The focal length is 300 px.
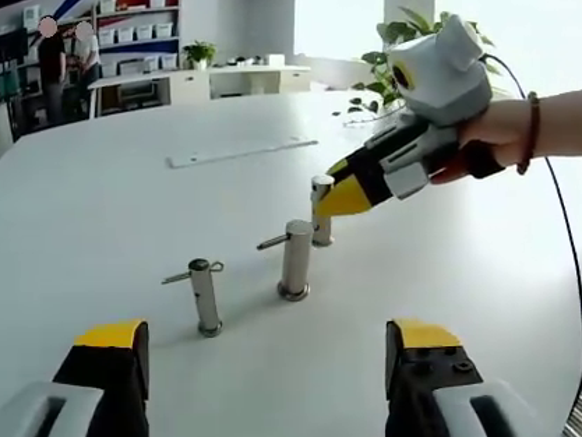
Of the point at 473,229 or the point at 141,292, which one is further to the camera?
the point at 473,229

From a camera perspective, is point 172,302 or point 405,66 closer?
point 405,66

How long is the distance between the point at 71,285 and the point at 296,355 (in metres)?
0.205

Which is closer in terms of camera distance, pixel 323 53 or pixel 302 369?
pixel 302 369

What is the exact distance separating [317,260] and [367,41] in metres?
3.450

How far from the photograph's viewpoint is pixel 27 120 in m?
2.966

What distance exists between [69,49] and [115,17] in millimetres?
975

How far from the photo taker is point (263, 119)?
2.433ft

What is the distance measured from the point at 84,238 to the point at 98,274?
0.236 ft

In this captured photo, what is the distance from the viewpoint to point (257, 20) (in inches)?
180.83

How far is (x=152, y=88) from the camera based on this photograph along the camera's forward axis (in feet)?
11.314

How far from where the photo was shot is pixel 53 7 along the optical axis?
2852 millimetres

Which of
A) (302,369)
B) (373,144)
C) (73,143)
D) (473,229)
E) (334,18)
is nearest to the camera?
(302,369)

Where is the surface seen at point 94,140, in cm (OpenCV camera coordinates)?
(-46.7, -18.1, 57.6)

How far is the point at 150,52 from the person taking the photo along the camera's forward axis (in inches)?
160.33

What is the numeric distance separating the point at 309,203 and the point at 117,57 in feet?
17.117

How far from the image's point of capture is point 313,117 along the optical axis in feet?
2.567

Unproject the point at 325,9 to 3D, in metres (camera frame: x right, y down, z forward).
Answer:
(0.542, -2.769, 3.230)

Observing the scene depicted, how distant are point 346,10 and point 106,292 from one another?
153.71 inches

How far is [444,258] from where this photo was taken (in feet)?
0.932

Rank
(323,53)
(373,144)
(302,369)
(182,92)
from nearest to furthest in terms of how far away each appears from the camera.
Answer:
1. (302,369)
2. (373,144)
3. (182,92)
4. (323,53)

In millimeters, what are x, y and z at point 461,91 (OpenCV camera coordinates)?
(126, -88, 175)

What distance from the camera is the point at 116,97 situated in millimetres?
3279
